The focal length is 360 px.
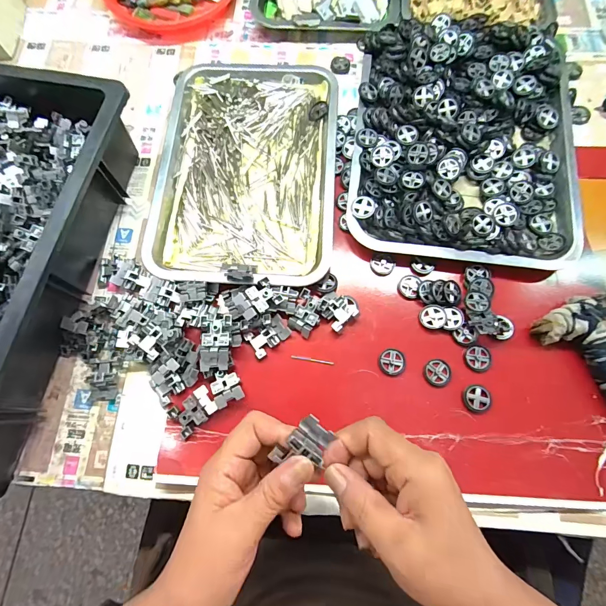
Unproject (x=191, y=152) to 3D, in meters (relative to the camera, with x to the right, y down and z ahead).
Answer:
(-0.141, -0.190, 0.451)

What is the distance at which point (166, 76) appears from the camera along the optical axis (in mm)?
500

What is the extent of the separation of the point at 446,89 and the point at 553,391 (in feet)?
1.261

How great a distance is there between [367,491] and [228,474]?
0.310 feet

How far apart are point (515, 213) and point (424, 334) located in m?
0.173

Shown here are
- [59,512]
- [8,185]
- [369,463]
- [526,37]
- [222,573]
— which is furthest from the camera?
[59,512]

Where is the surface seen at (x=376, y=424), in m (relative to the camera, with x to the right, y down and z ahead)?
(0.051, 0.085, 0.248)

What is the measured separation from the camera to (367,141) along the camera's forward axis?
43.3cm

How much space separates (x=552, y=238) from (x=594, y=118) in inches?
7.56

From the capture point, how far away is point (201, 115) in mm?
464

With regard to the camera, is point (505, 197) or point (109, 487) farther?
point (505, 197)

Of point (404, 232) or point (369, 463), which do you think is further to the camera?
point (404, 232)

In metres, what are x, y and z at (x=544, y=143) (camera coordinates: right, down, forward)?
(0.302, -0.200, 0.446)

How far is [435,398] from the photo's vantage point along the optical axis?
365 millimetres

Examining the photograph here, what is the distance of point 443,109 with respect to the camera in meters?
0.442

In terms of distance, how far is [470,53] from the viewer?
464 mm

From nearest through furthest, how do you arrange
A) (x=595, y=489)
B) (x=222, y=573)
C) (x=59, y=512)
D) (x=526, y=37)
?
(x=222, y=573) < (x=595, y=489) < (x=526, y=37) < (x=59, y=512)

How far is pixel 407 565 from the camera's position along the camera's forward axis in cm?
20.8

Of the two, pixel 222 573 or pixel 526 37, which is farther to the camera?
pixel 526 37

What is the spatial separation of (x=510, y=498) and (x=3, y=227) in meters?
0.562

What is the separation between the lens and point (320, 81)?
1.560 feet

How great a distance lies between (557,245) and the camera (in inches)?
15.71

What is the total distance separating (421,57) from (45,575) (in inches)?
54.91
